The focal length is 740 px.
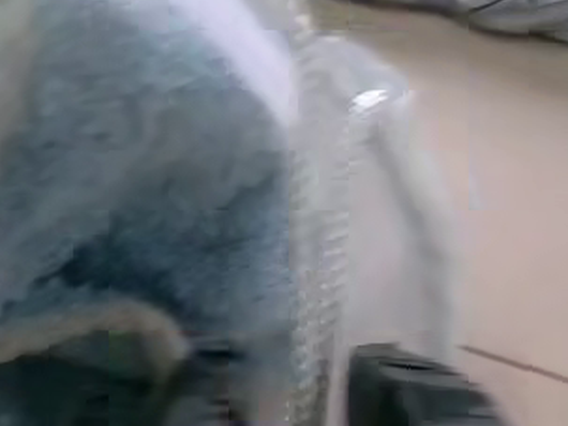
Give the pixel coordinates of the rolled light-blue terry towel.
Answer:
[32,235]

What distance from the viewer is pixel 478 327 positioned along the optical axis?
18.8 cm

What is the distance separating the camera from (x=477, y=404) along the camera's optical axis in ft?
0.25

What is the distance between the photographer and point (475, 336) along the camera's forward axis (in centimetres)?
18.6

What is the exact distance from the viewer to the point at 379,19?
0.34 meters

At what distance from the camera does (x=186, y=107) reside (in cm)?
8.6

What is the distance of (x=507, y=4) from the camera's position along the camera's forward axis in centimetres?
30.0

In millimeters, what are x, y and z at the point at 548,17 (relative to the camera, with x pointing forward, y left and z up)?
(297, -99, 72)

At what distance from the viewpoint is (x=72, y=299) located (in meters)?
0.09

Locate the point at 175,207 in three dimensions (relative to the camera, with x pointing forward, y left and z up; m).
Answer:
(0.088, 0.013, 0.001)

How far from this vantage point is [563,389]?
0.580 feet

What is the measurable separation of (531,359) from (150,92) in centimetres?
13.4
